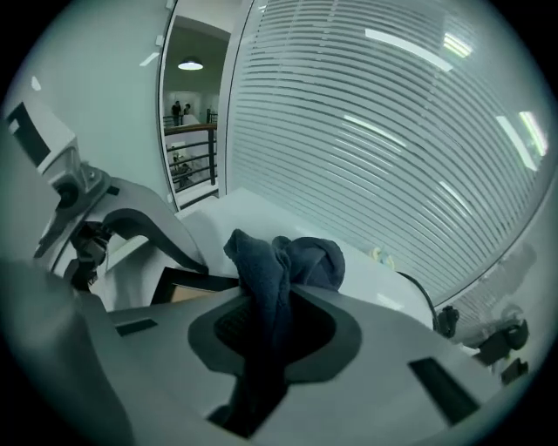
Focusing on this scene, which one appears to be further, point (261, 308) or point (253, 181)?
point (253, 181)

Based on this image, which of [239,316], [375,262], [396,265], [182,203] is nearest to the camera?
[239,316]

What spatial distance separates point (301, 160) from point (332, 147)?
9.1 centimetres

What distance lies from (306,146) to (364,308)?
0.360 m

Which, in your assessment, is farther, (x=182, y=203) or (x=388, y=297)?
(x=182, y=203)

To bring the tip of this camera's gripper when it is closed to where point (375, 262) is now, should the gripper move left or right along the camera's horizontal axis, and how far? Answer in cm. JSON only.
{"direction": "right", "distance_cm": 16.0}

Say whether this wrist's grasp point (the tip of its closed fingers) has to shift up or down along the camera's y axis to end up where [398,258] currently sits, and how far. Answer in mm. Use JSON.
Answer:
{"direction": "down", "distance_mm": 67}

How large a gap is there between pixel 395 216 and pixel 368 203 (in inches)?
3.33

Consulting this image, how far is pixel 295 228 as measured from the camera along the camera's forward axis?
201 millimetres

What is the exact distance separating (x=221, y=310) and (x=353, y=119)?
391 mm

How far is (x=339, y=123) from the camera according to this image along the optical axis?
0.257m

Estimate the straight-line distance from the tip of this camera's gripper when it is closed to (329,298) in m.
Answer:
0.049

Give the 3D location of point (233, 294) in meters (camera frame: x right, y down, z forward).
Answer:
(-0.032, 0.051, 0.079)

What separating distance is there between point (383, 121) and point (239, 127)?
41.6 centimetres

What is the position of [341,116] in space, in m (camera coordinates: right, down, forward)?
(0.144, -0.245, 0.247)

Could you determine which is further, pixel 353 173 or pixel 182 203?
pixel 182 203

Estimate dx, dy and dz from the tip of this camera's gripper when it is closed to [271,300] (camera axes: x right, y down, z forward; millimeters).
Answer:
(1, 4, -22)

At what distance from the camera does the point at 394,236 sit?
1.001 ft

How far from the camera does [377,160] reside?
0.254m

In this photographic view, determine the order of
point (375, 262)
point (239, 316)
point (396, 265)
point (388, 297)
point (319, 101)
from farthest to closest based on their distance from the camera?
point (396, 265) > point (319, 101) > point (375, 262) > point (388, 297) > point (239, 316)

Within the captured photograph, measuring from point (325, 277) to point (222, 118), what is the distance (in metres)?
0.550

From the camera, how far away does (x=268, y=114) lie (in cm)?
32.1

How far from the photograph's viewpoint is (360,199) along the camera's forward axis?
0.314m

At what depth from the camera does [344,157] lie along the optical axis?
0.950 ft

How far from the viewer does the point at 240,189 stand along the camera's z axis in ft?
0.830

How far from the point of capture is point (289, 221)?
210 mm

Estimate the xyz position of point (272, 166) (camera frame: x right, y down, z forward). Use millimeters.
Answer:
(-24, -167, 395)
